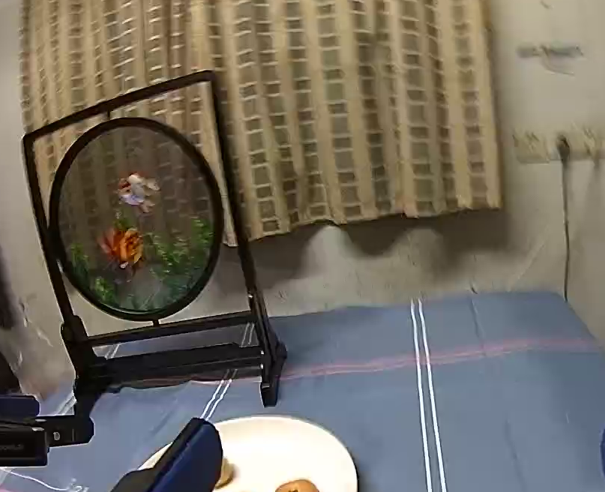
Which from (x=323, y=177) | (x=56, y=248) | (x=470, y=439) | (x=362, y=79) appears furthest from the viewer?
(x=323, y=177)

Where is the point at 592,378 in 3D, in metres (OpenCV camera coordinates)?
(0.336, 0.154, 0.447)

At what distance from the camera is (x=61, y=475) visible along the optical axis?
0.507 metres

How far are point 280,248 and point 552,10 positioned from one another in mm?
1014

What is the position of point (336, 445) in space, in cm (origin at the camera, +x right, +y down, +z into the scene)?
(2.8, 19.8, 43.2)

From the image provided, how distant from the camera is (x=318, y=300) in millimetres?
1345

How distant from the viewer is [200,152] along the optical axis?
0.646 metres

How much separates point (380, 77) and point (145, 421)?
92.3cm

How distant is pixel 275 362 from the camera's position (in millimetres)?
674

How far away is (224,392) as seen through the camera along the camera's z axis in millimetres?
659

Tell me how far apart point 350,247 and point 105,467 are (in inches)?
35.74

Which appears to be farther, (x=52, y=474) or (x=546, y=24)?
(x=546, y=24)

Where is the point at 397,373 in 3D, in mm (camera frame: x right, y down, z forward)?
(121, 165, 575)

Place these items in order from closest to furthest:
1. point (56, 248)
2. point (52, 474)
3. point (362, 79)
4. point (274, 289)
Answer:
point (52, 474) < point (56, 248) < point (362, 79) < point (274, 289)

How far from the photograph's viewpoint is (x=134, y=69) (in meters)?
1.174

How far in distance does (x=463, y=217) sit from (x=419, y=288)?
0.788 feet

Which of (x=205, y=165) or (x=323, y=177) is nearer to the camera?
(x=205, y=165)

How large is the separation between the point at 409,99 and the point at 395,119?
0.083 m

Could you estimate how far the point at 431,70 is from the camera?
39.78 inches

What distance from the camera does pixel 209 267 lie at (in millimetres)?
653

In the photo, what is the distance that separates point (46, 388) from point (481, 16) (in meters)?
1.619

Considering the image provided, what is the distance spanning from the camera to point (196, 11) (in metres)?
1.059

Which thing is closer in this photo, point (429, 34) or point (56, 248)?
point (56, 248)
